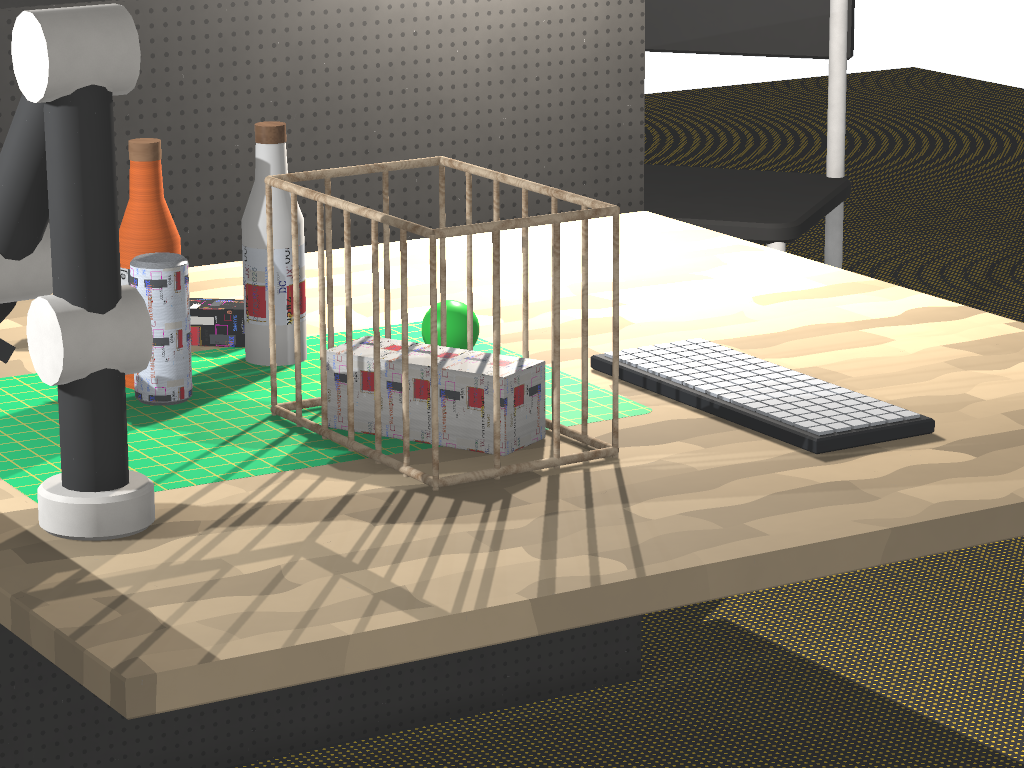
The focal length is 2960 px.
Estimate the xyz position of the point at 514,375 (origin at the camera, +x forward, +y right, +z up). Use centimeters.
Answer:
(254.5, 0.2, 0.7)

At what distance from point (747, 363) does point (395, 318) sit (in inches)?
17.05

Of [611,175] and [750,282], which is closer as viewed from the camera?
[750,282]

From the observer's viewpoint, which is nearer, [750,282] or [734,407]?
[734,407]

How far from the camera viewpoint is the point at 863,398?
266.6 cm

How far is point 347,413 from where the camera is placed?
2627mm

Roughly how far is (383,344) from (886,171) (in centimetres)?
470.2

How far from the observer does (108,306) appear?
2.299 meters

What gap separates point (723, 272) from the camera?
326.0cm

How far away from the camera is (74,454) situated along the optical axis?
2324mm

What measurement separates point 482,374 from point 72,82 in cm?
48.2

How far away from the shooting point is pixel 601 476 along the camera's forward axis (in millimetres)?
2488

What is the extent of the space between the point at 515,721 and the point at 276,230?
1.004 m

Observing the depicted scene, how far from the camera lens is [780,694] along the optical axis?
12.191 ft

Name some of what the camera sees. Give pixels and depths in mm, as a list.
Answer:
- box (455, 395): 2561 mm
- bottle (256, 256): 2838 mm

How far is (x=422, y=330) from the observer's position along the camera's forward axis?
2874mm

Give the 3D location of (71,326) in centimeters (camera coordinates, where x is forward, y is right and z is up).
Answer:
(228.0, -33.9, 4.4)

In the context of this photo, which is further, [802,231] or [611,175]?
[802,231]
